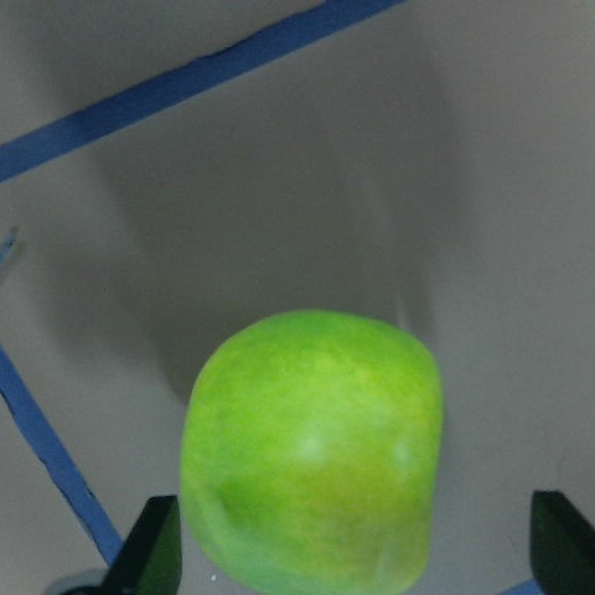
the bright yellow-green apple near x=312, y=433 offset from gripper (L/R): 0.01 metres to the left.
